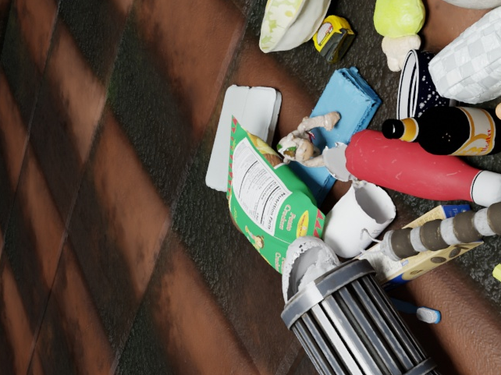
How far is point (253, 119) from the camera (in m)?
1.312
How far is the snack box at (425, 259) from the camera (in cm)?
97.5
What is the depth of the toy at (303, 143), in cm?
106.8
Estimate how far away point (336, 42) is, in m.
1.109
